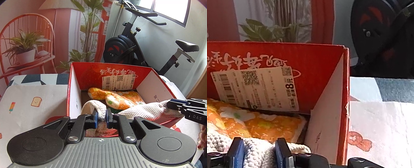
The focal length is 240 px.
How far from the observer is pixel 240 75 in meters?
0.35

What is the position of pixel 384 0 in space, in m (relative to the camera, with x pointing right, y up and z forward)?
(0.342, 0.363, 0.994)

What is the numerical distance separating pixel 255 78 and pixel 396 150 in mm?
235

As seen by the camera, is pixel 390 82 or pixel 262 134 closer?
pixel 262 134

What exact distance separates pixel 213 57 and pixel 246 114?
0.328ft

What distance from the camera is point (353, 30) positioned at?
127.7 cm

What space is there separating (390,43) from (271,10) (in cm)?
55.4

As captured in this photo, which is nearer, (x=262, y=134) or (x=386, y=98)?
(x=262, y=134)

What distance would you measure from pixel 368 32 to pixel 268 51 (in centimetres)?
93.0

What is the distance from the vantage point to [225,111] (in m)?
0.34

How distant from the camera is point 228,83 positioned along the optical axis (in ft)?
1.18

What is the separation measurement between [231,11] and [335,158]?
74.9 cm

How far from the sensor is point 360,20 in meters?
1.20

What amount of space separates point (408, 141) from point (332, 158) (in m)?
0.21

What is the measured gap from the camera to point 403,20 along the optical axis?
0.90m

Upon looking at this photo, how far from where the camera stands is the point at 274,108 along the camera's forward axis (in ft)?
1.21

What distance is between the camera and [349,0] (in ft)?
4.28

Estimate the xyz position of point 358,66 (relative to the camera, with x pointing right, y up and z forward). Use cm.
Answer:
(26.9, 9.4, 132.7)

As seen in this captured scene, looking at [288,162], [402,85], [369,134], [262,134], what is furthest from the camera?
[402,85]

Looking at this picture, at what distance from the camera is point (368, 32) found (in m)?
1.16

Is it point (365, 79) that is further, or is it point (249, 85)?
point (365, 79)

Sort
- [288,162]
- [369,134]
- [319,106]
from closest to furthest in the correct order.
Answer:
1. [288,162]
2. [319,106]
3. [369,134]

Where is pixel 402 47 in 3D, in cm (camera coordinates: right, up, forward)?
(40.4, 15.3, 98.7)
